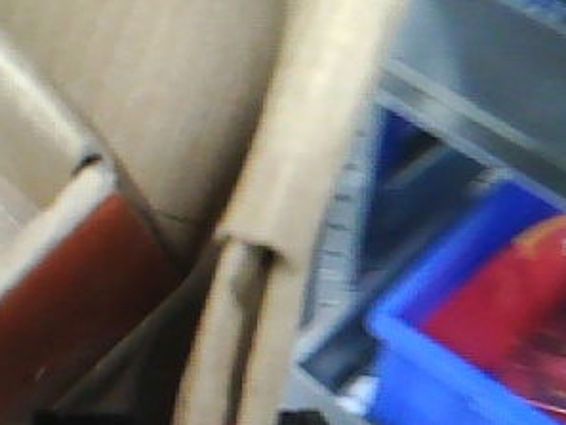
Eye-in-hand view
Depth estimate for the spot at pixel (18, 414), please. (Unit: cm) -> 13.1 centimetres
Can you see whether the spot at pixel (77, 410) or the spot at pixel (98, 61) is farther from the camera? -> the spot at pixel (98, 61)
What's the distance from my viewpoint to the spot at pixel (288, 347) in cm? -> 8.7 centimetres
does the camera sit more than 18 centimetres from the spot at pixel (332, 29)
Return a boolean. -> false
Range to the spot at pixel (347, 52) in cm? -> 9.0 centimetres
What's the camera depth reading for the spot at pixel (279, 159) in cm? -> 8.7 centimetres
